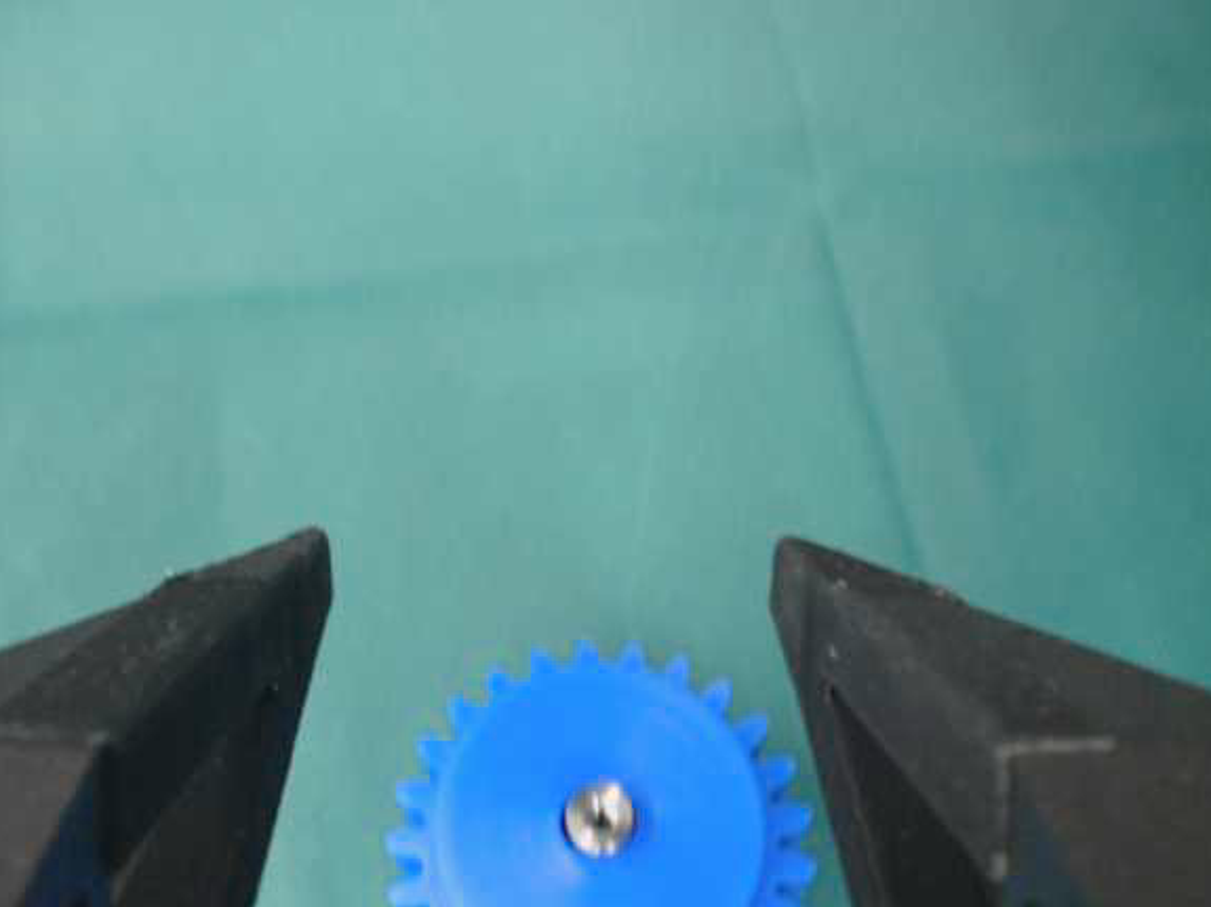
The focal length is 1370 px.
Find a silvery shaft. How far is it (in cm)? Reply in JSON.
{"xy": [601, 817], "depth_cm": 23.9}
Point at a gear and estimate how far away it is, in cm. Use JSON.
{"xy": [525, 844], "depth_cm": 24.0}
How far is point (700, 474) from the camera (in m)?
0.323
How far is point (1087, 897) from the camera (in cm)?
8.3
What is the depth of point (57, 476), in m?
0.329
